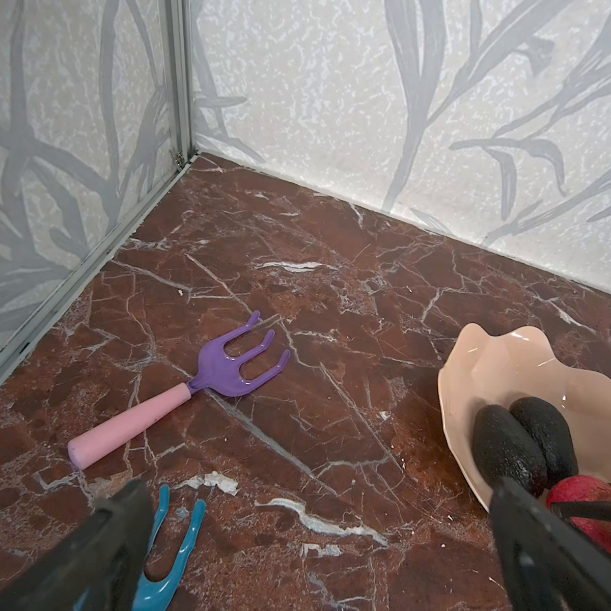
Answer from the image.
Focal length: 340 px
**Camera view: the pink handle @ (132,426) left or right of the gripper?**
left

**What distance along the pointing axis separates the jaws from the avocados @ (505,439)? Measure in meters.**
0.182

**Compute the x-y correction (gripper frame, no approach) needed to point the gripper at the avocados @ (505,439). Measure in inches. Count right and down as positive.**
(+7.4, +6.9)

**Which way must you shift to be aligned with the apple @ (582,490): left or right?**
right

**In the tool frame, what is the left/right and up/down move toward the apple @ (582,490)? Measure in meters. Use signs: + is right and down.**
(+0.238, +0.189)

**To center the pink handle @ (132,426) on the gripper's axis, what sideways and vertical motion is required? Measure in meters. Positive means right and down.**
(-0.165, +0.141)

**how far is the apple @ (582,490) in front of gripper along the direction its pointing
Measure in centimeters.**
13.9

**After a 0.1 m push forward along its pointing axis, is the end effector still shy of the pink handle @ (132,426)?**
yes

